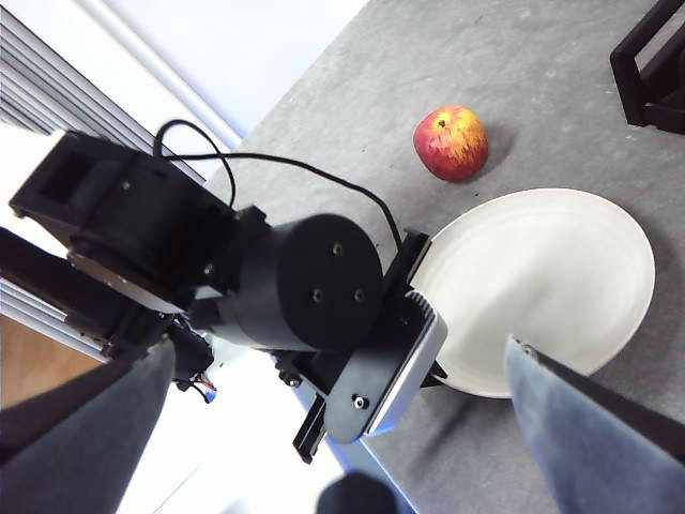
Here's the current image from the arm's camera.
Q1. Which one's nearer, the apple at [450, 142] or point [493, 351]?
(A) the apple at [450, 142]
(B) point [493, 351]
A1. (B) point [493, 351]

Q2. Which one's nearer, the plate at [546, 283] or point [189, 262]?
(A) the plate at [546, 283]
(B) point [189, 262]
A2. (B) point [189, 262]

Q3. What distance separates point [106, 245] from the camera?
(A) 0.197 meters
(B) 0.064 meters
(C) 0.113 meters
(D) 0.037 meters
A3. (A) 0.197 meters

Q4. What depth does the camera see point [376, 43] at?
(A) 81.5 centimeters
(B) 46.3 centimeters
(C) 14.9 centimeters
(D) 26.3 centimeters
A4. (A) 81.5 centimeters

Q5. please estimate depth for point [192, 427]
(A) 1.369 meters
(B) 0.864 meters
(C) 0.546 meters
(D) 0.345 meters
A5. (C) 0.546 meters

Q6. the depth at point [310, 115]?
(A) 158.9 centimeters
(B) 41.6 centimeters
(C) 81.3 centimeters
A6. (C) 81.3 centimeters

